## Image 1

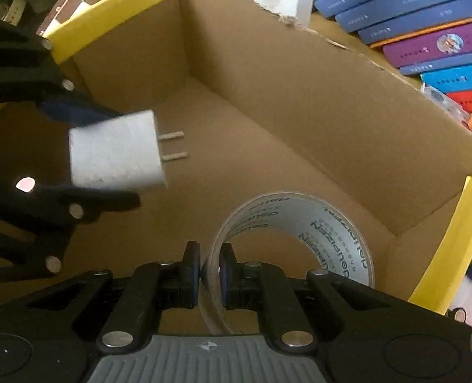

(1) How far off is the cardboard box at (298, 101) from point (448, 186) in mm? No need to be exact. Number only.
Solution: 110
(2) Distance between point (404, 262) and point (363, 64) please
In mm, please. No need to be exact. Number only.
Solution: 110
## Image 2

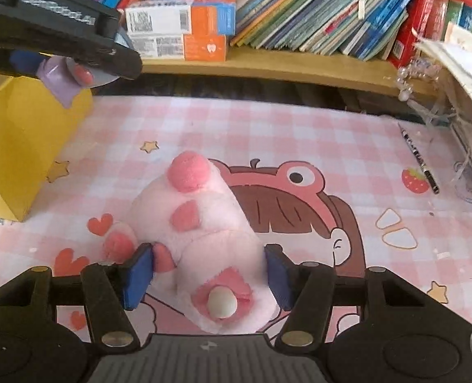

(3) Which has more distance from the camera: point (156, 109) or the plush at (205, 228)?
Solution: point (156, 109)
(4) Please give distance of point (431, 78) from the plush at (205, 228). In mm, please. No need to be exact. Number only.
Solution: 456
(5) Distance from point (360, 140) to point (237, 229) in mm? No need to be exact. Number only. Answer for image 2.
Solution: 275
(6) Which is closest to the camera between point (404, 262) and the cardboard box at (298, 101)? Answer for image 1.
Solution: point (404, 262)
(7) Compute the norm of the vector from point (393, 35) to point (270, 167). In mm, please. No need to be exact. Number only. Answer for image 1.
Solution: 162
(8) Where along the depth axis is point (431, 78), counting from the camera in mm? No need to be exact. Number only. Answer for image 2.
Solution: 388
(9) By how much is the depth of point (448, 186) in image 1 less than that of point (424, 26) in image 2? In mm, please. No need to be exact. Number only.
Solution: 218
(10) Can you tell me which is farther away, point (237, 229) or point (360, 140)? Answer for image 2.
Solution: point (360, 140)
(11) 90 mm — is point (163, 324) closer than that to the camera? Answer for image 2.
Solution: No.
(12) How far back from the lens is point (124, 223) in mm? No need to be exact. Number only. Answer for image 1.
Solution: 221
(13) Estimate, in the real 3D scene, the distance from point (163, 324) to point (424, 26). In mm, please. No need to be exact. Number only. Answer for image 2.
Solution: 516
